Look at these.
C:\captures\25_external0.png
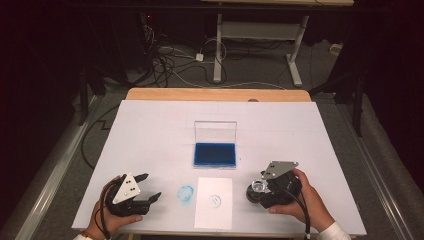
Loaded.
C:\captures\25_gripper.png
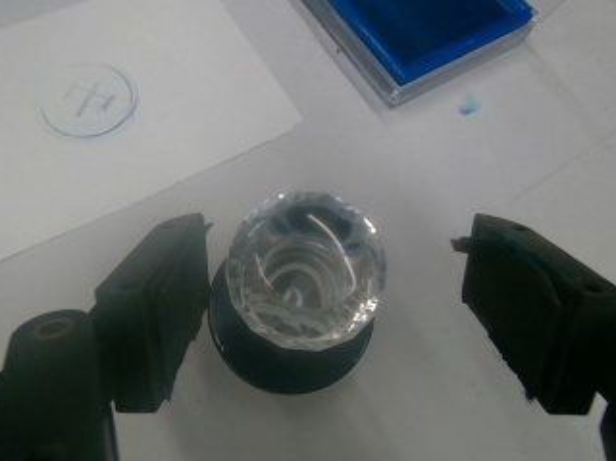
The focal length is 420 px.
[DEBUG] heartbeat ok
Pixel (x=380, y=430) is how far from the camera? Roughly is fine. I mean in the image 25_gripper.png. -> 142mm.
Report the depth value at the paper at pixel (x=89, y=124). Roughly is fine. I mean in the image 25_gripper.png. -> 169mm.
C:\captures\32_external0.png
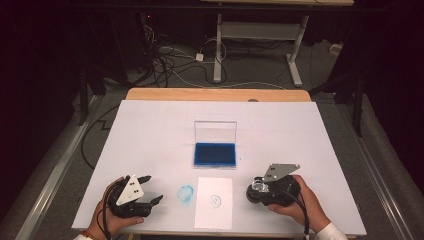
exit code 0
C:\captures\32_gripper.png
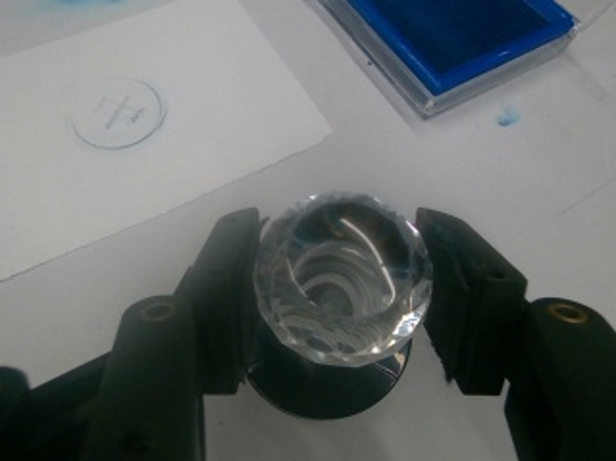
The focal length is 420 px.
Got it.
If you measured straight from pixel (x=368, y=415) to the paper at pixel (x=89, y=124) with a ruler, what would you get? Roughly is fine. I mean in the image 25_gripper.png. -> 157mm.
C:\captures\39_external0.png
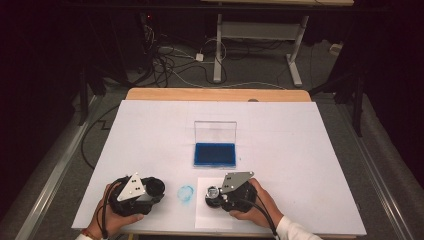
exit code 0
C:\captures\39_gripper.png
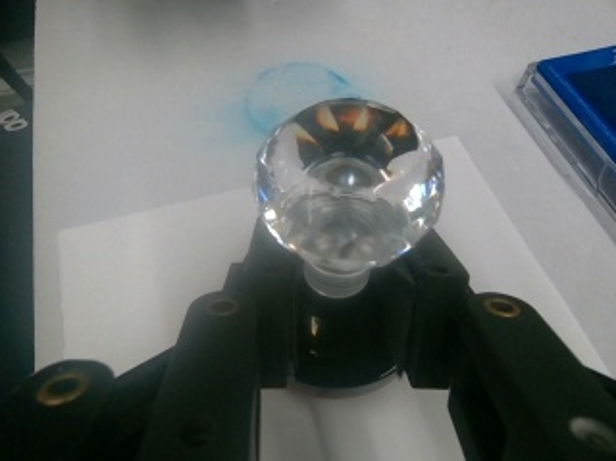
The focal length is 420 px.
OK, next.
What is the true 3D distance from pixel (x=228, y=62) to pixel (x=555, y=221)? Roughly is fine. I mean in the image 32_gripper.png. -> 154mm.
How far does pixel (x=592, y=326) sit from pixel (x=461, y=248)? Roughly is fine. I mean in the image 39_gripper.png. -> 45mm.
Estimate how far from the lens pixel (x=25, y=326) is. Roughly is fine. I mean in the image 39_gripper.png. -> 150mm.
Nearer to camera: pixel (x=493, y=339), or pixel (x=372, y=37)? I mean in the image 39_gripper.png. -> Pixel (x=493, y=339).
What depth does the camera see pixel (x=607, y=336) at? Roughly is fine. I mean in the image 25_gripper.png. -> 71mm.
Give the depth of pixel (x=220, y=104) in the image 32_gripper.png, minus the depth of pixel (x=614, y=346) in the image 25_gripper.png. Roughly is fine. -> 108mm.
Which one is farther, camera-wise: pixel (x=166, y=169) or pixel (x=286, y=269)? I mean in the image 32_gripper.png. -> Pixel (x=166, y=169).
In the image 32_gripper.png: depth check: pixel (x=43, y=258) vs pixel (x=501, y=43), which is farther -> Pixel (x=501, y=43).
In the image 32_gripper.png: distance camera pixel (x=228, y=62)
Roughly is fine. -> 189mm.
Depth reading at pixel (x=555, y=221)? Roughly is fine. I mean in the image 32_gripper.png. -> 166mm.
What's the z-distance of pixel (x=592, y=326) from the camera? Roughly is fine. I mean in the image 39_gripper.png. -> 129mm.
